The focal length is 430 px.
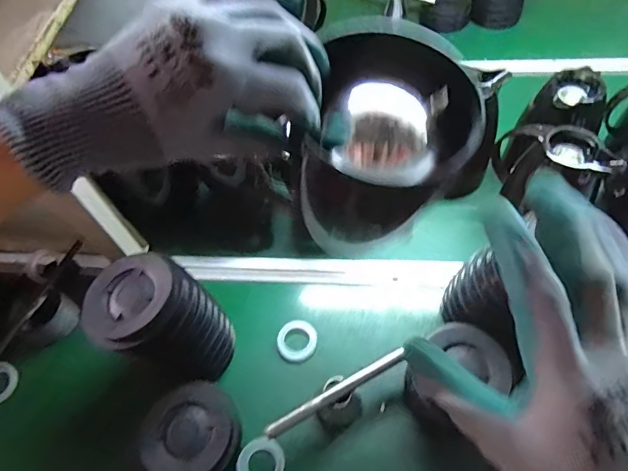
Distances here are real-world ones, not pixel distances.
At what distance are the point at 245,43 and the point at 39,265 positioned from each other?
2.222 ft

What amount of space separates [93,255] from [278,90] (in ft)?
2.050

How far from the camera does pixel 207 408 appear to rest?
1.788 feet

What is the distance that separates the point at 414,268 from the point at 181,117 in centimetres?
54.0

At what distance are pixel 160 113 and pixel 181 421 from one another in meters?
0.438

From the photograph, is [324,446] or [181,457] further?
[324,446]

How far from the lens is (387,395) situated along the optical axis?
1.903 ft

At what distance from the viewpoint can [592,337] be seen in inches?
7.51

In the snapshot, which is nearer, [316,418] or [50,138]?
[50,138]

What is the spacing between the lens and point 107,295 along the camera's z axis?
1.696 ft

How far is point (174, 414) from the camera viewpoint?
53.9 cm

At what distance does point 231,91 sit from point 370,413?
0.486m

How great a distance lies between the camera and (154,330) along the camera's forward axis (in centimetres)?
48.5

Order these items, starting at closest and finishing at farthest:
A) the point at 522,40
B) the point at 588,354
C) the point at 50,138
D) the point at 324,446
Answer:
1. the point at 588,354
2. the point at 50,138
3. the point at 324,446
4. the point at 522,40

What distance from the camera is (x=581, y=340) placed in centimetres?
19.1

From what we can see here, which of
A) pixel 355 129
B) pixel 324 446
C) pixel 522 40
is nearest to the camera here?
pixel 355 129

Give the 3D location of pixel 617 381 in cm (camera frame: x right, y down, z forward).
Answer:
(13.6, 6.5, 18.6)

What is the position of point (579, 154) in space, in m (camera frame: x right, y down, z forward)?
(0.362, -0.111, 0.570)

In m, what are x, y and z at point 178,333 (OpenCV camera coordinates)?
(-0.160, 0.116, 0.514)

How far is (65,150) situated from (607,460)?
0.980 feet

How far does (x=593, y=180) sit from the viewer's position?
56.0cm

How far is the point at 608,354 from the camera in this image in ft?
0.619
